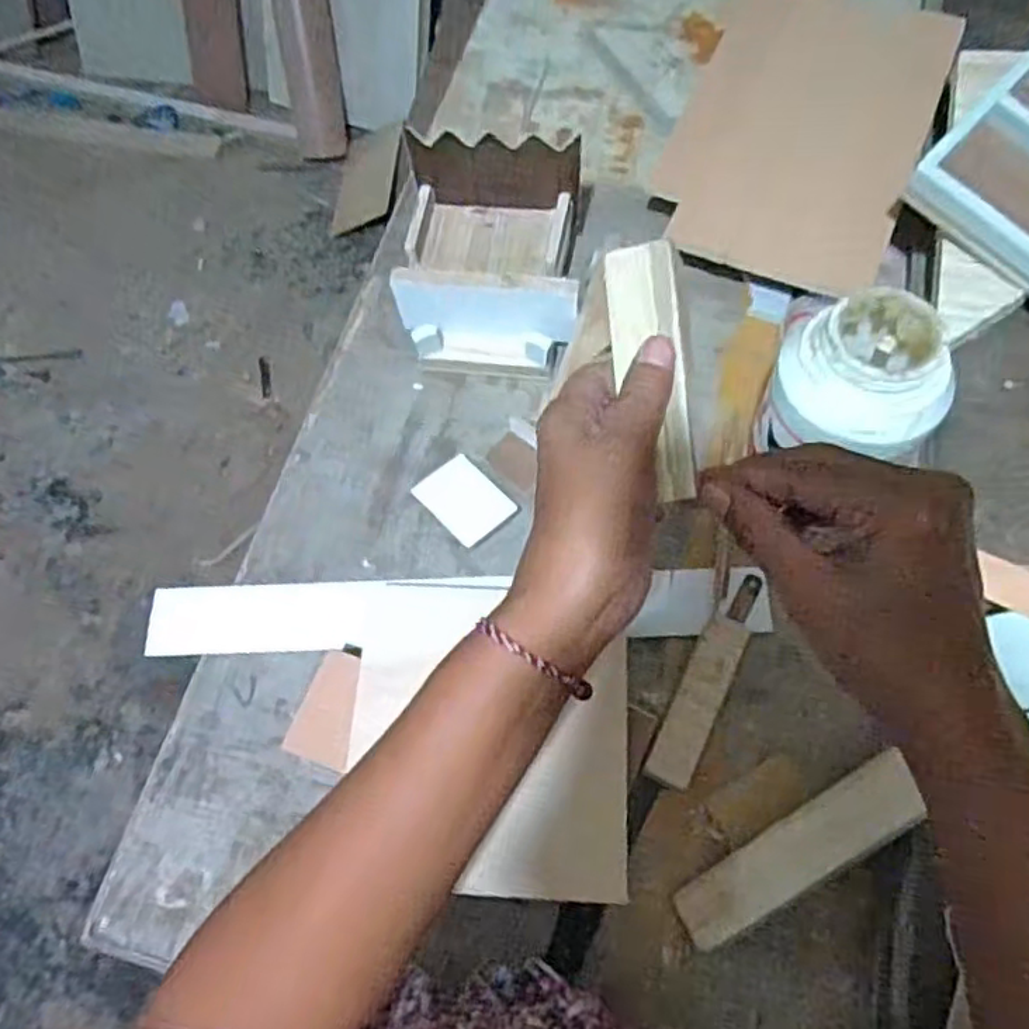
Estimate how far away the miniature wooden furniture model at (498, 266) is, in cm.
62.0
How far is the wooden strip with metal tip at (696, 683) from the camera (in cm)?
48.7
